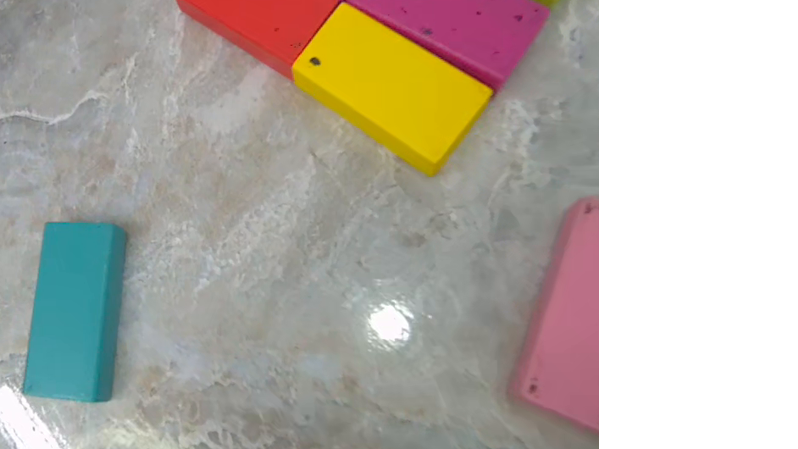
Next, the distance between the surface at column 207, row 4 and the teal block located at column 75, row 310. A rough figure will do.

~5 inches

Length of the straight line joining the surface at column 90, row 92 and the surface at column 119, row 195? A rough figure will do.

~2 inches

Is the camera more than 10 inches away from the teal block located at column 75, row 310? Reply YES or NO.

NO

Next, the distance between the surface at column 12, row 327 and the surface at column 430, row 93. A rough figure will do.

~7 inches

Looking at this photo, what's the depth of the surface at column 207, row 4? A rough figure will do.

~9 inches

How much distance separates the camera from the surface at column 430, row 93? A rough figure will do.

~8 inches

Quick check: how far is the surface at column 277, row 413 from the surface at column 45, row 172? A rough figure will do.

~5 inches

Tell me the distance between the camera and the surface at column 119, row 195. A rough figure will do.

~9 inches

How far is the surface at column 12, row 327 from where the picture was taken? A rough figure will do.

~8 inches

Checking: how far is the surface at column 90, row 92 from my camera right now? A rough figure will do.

~9 inches

